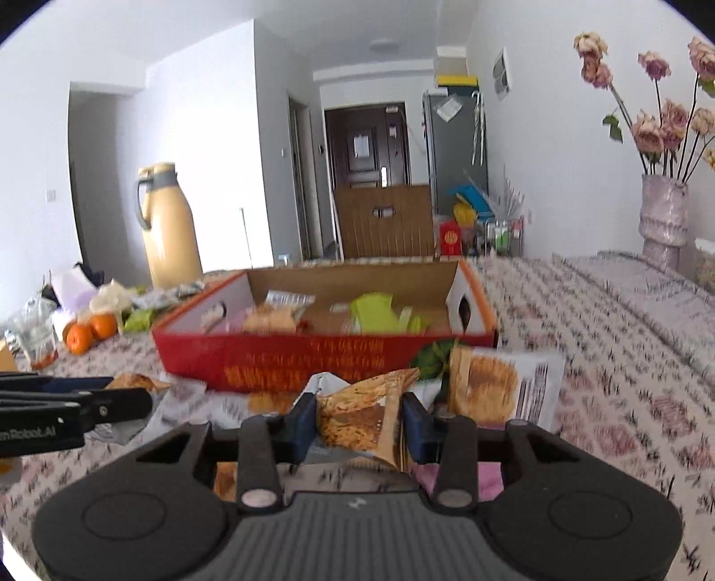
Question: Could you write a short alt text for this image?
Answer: A robot gripper holds a packaged snack over a patterned tabletop, with an open box behind it in a bright home.

Question: distance from camera to the spot at <332, 59>?
Answer: I'd say 10.8ft.

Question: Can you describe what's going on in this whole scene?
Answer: A black gripper is holding a clear-wrapped, golden-brown item above a table with a floral-patterned cloth. Behind it is an open red and white box with a few packets inside, surrounded by more packets, some orange fruit, a tan jug and a vase of pink flowers. White walls and a dark door are visible in the background.

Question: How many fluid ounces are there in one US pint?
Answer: There are 16 US fluid ounces in one US pint.

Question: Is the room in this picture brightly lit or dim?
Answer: Brightly lit

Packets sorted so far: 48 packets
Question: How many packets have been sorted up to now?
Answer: 48 packets

